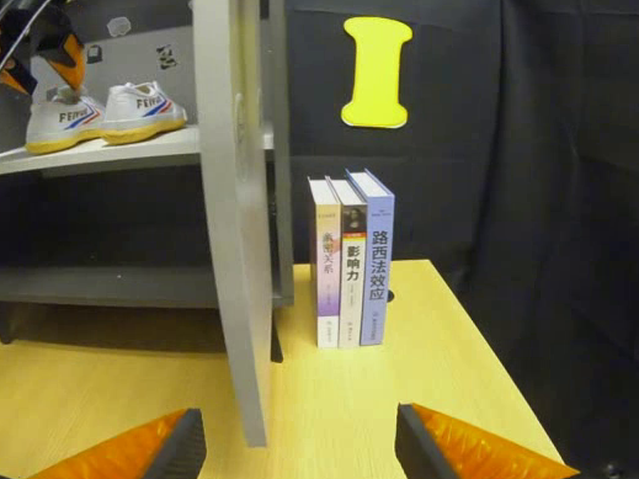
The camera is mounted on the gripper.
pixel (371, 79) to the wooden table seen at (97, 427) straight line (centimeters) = 87.4
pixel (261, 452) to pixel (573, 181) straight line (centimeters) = 82.7
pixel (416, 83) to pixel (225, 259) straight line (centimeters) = 81.3
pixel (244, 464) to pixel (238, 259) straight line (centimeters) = 32.2
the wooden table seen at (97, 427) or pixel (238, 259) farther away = wooden table seen at (97, 427)
